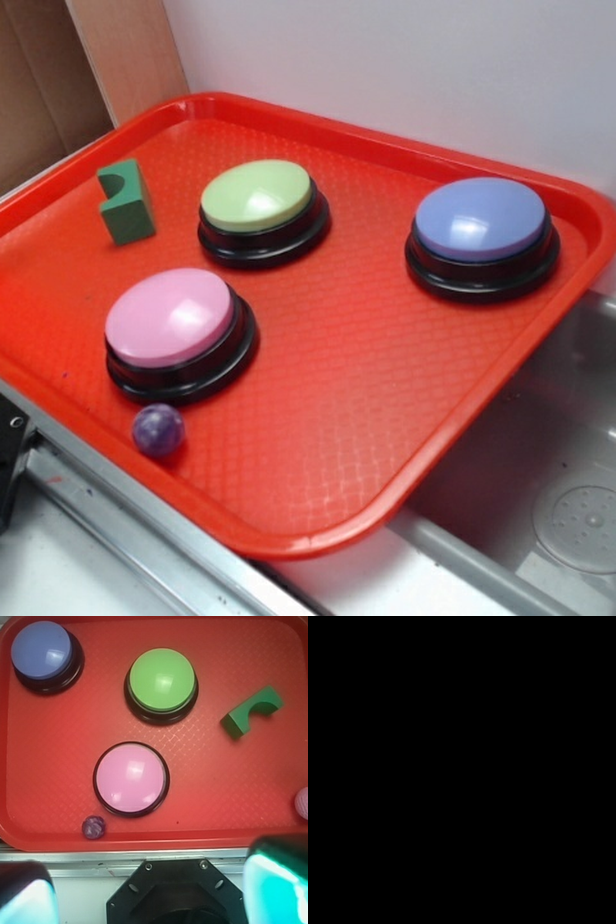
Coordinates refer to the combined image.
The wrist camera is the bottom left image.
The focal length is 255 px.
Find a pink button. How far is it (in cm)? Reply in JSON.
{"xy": [129, 778], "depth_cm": 26.7}
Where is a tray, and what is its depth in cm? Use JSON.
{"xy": [42, 781], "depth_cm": 30.1}
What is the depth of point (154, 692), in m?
0.274
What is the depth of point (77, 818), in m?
0.298
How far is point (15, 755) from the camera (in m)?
0.303
